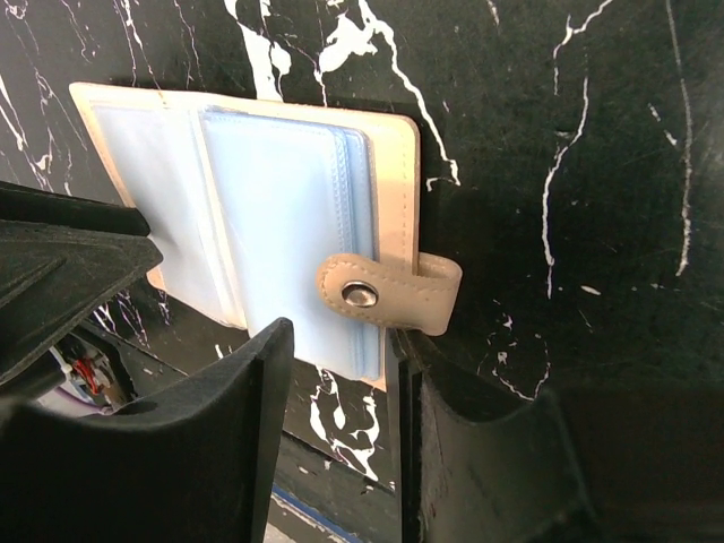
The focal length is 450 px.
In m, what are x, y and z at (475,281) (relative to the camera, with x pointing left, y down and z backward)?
(-0.033, 0.002, -0.129)

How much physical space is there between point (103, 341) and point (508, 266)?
0.339m

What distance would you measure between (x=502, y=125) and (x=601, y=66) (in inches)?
0.90

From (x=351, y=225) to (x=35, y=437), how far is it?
4.10 inches

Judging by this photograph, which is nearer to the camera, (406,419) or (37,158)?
(406,419)

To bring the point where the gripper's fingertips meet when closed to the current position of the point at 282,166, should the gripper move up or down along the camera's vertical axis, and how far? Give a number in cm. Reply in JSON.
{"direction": "up", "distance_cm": 5.0}

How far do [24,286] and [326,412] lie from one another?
0.132 m

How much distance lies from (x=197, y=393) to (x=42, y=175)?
25.2 cm

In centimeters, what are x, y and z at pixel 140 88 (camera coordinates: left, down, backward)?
(8.7, -7.3, -17.2)

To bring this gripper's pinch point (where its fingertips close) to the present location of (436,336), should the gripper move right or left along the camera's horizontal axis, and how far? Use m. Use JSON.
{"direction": "right", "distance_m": 0.032}

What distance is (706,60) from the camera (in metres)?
0.079

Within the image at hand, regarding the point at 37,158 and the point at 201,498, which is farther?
the point at 37,158

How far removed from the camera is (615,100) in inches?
3.53

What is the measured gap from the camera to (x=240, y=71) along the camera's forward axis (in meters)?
0.141

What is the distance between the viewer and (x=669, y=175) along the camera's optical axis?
91 millimetres

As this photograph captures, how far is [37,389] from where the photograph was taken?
0.373m

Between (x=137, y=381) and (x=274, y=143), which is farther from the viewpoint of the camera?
(x=137, y=381)

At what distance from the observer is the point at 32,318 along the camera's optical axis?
16.9 centimetres

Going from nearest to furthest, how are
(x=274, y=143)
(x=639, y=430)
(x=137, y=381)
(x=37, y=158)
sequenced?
1. (x=639, y=430)
2. (x=274, y=143)
3. (x=37, y=158)
4. (x=137, y=381)

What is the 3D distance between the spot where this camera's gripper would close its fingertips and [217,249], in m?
0.067

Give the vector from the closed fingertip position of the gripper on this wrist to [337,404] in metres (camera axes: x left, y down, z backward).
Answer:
(0.003, 0.041, -0.052)

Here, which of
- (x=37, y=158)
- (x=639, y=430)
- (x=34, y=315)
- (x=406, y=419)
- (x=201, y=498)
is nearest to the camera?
(x=639, y=430)

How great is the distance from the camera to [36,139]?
0.242m

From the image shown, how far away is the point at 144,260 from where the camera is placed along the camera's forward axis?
7.33 inches

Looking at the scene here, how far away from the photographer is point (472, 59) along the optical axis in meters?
0.101

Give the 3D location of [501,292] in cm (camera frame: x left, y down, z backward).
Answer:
(-3.9, 0.5, -12.6)

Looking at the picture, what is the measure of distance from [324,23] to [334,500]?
240 millimetres
